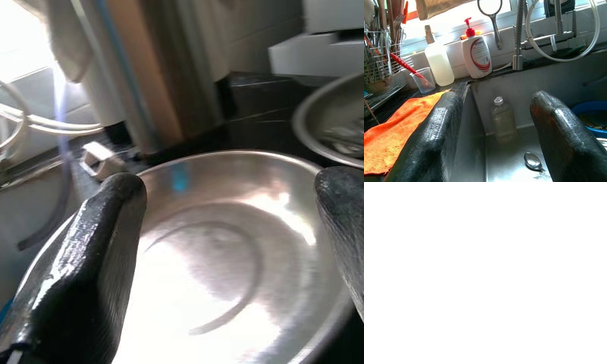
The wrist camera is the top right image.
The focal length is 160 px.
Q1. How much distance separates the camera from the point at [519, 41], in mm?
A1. About 348 mm.

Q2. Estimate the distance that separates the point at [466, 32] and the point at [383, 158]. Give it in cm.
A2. About 40.2 cm.

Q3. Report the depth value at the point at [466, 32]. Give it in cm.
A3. About 49.6 cm.

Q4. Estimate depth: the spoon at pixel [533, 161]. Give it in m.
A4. About 0.438 m.

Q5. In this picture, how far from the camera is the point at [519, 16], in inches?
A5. About 13.3 in.

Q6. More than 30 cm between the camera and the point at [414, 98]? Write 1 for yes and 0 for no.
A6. 1

